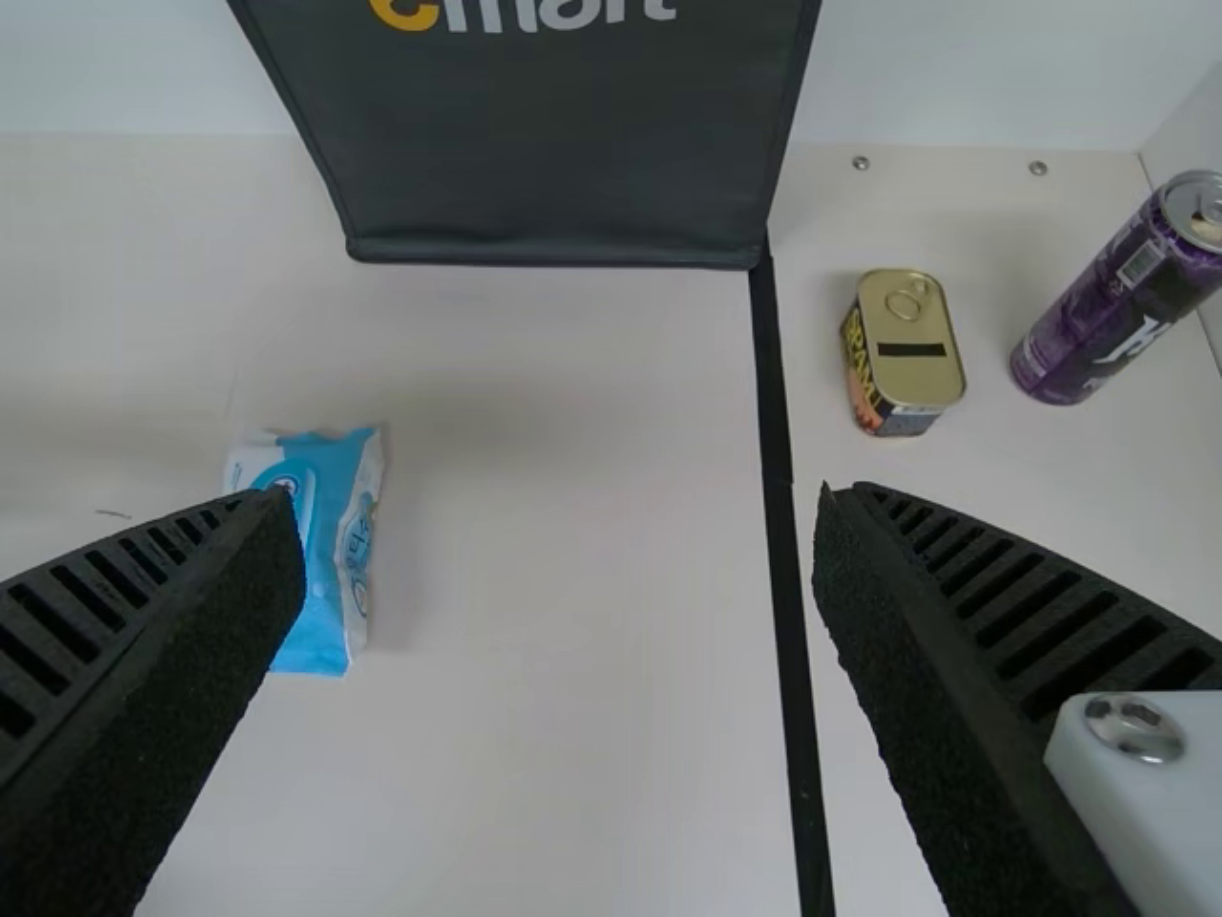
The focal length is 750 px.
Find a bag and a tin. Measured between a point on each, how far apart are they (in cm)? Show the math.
Bag: pixel (482, 132), depth ≈ 44.8 cm
Tin: pixel (898, 335), depth ≈ 46.9 cm
Gap in the image plane ≈ 28.3 cm
Depth gap = 46.9 - 44.8 = 2.1 cm
Total distance = √(gap in the image plane² + depth gap²) = √(28.3² + 2.1²) = 28.4 cm
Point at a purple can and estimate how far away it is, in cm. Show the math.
Location: (1156, 272)
Edges: (1095, 258), (1170, 326)
Span in the image = √((1170 - 1095)² + (326 - 258)²) = 101 px
Physical span ≈ 5.3 cm
Depth = focal length × physical span / span in the image = 750 × 5.3 / 101 = 39.4 cm
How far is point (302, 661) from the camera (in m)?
0.394
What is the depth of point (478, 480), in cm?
47.4
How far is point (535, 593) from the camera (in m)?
0.444
